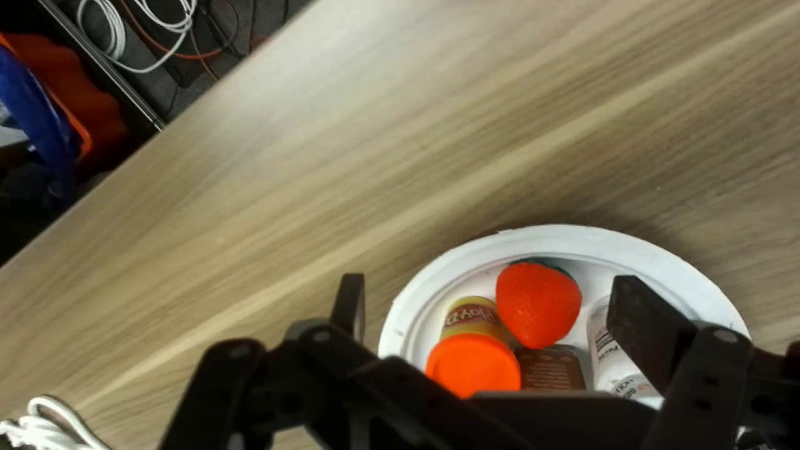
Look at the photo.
Query: For a 20mm opening, is the orange toy at pixel (537, 291) narrow enough?
A. No B. Yes
Result: A. No
